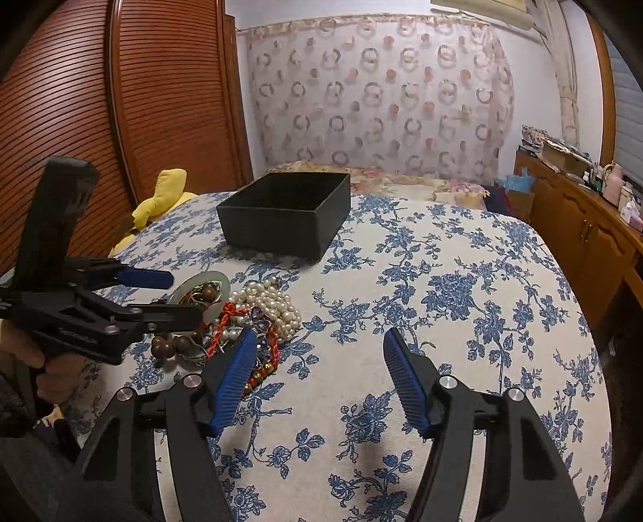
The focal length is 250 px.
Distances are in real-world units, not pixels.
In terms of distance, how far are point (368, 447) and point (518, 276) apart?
0.773 ft

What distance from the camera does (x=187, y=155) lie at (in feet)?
3.156

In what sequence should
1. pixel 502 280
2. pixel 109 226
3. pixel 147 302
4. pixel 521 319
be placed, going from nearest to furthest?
pixel 521 319
pixel 502 280
pixel 147 302
pixel 109 226

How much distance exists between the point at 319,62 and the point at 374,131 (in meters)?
0.798

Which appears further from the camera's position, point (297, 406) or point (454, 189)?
point (454, 189)

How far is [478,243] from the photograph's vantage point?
0.265 m

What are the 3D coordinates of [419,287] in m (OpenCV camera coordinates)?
(0.092, 0.015, 0.217)

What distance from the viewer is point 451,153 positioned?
67.21 inches

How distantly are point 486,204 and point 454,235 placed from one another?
1018 mm

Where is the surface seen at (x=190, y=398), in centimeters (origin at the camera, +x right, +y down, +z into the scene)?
(-4.0, 3.9, 6.1)

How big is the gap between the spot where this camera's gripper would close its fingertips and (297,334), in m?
0.064

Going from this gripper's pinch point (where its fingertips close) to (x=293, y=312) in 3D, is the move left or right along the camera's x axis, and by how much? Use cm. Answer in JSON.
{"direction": "left", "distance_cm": 2.2}

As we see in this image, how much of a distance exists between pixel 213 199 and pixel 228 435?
0.451 metres

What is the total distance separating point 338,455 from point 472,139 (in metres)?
2.246

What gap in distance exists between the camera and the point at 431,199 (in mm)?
1067

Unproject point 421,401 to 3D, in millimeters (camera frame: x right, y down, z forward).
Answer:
(32, 42, 67)

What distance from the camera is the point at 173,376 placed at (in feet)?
0.521

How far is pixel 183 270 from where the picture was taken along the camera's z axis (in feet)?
0.893

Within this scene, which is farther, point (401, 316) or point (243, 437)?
point (401, 316)

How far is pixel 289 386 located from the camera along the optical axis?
15.4cm

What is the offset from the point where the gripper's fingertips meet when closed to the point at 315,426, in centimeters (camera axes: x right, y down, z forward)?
(-0.4, 5.8, 0.1)

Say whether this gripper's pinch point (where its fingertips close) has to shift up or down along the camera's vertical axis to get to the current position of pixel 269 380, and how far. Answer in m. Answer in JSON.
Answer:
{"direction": "down", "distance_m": 0.040}

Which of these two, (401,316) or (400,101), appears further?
(400,101)

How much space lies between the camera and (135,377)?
155 mm

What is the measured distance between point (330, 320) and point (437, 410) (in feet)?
0.456

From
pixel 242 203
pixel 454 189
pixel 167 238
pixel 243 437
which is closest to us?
pixel 243 437

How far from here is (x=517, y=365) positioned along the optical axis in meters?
0.136
